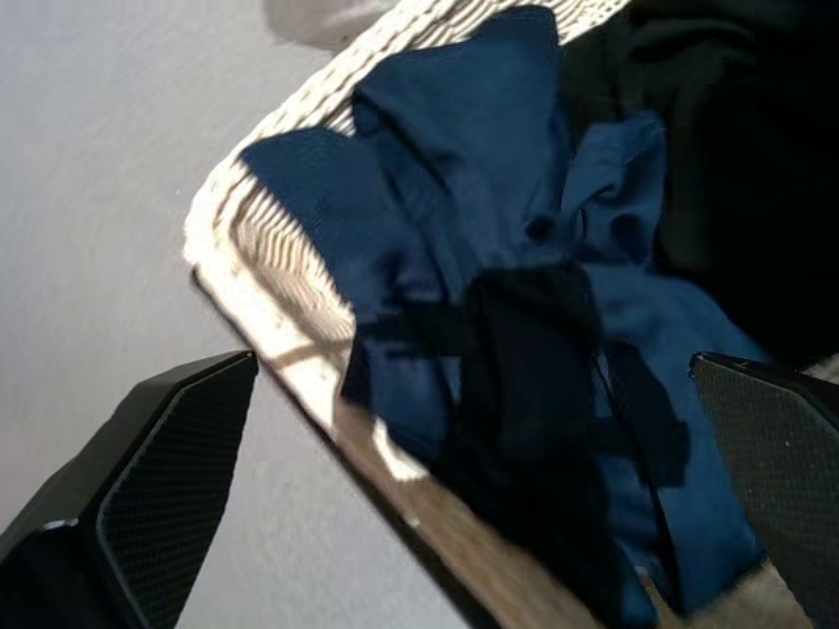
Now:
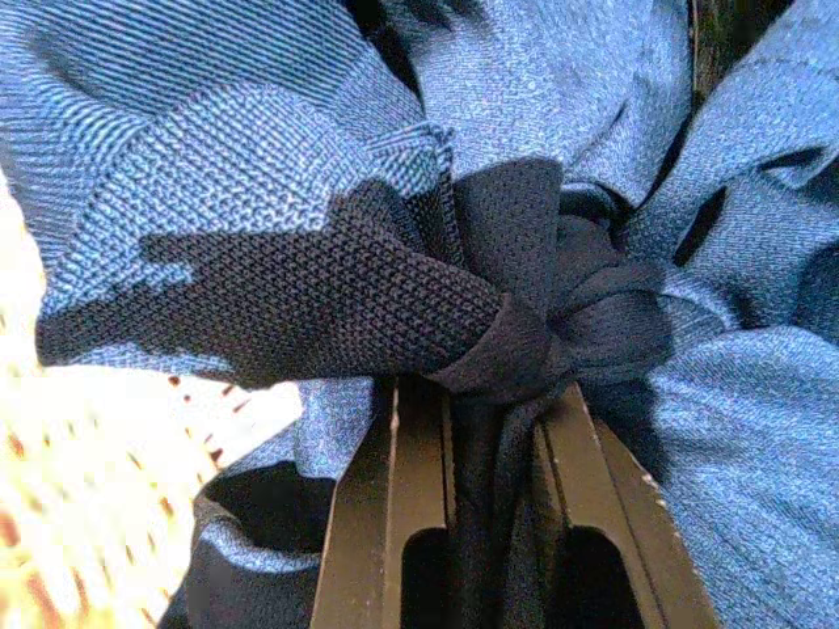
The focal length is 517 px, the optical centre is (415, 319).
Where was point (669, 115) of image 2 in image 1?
[564, 145]
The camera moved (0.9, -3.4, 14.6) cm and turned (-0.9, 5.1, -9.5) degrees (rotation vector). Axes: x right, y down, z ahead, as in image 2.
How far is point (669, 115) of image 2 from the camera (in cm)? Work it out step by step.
Match in image 1: (564, 145)
Lens distortion: small
Corrected for the turn = (564, 145) rotated by (0.9, -5.1, 9.5) degrees = (543, 163)
Shift in x = 543 - 669 = -126 px
Pixels from centre = 543 - 415 = 128 px
Depth = (focal length * move right - pixels from centre * move ahead) / shift = (517 * 0.9 - 128 * 14.6) / (-126) = (465.3 - 1868.8) / (-126) = -1403.5 / (-126) = 11.1 cm
